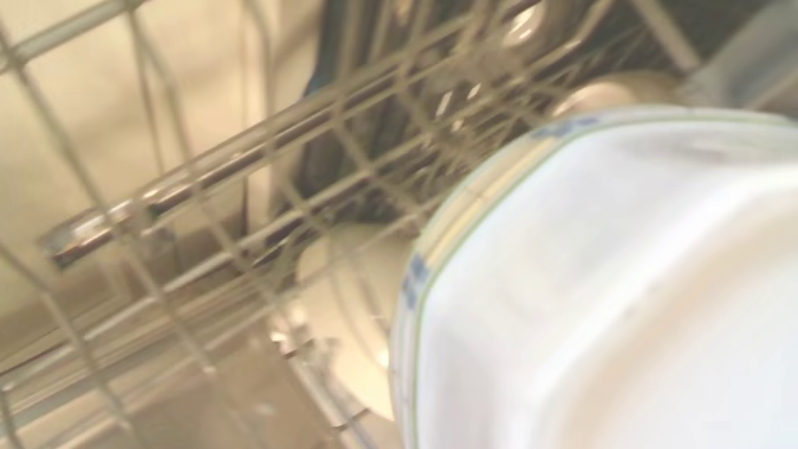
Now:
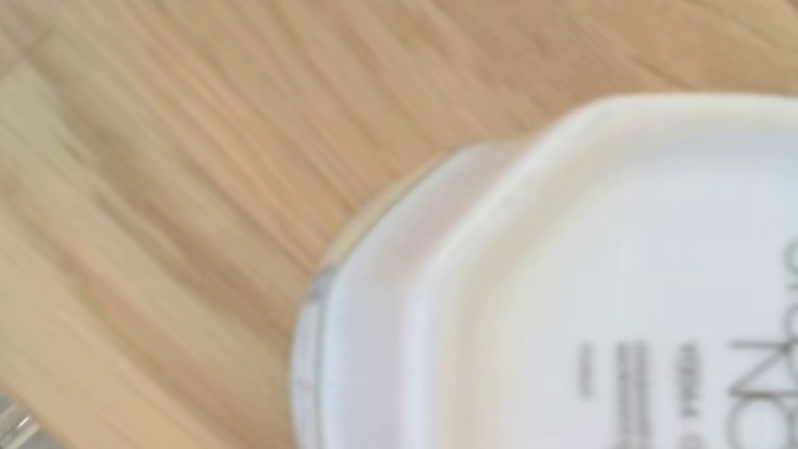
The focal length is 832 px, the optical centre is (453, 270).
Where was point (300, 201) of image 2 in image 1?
out of view
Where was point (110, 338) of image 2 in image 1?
out of view
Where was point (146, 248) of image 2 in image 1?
out of view
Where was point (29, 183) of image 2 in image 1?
out of view
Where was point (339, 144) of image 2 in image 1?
out of view
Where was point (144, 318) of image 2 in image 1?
out of view
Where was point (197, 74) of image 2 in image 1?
out of view
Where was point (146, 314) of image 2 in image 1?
out of view
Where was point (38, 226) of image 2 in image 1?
out of view
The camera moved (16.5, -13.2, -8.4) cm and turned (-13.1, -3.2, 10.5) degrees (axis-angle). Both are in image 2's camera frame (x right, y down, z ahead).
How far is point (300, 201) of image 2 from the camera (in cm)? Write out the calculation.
In image 1: out of view, so can't triangulate
Estimated depth ~ 14.5 cm
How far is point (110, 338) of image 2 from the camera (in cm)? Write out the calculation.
In image 1: out of view, so can't triangulate
Estimated depth ~ 13.9 cm
